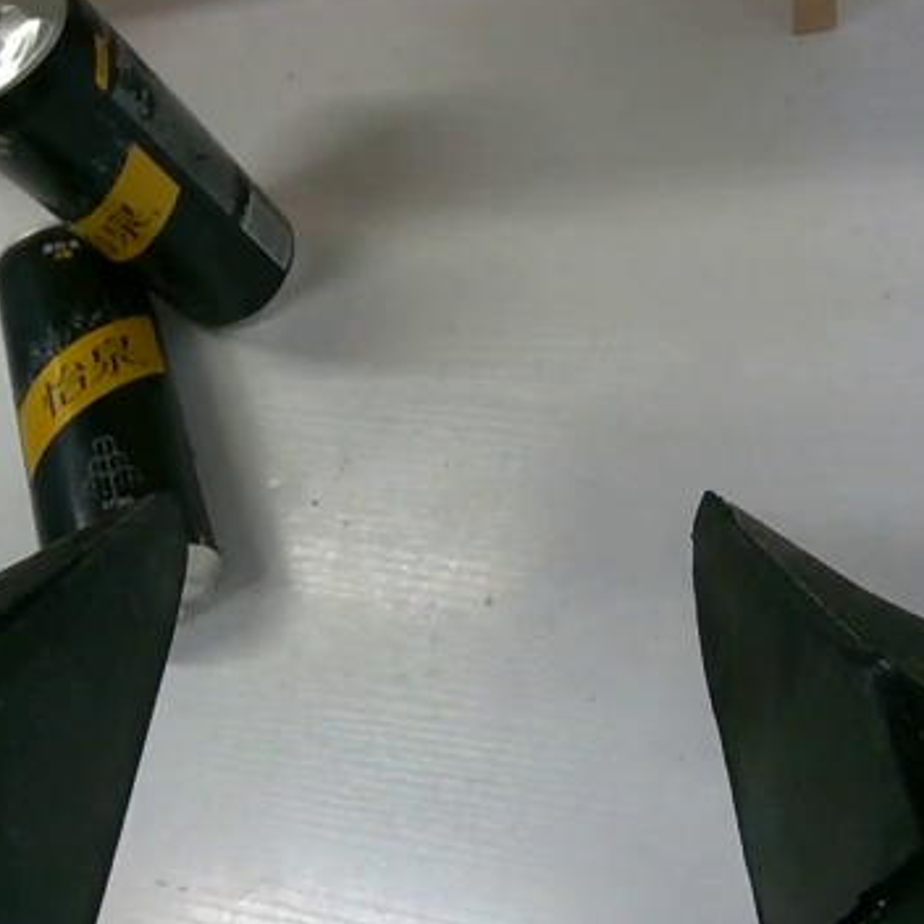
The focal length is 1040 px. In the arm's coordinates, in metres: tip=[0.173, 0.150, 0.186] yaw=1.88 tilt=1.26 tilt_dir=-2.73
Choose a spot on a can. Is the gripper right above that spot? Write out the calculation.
Can: at (14, 61)
Going straight down, the gripper lands at: (650, 669)
Gap right in the image ≈ -0.141 m
Gap up in the image ≈ 0.152 m
Image right, in the arm's axes = (cos(yaw), sin(yaw)) = (cos(1.88), sin(1.88)) = (-0.304, 0.953)
Image up, in the arm's axes = (-sin(yaw), cos(yaw)) = (-0.953, -0.304)
Move = gap right * image right + gap up * image up = -0.141 * (-0.304, 0.953) + 0.152 * (-0.953, -0.304) = (-0.102, -0.181) m
Target = tip + move = (0.173, 0.150) + (-0.102, -0.181) = (0.071, -0.031) m
Distance to move = sqrt((-0.102)^2 + (-0.181)^2) = 0.208 m
Lined up (within 0.02 m)? 0.208 >= 0.02, so no
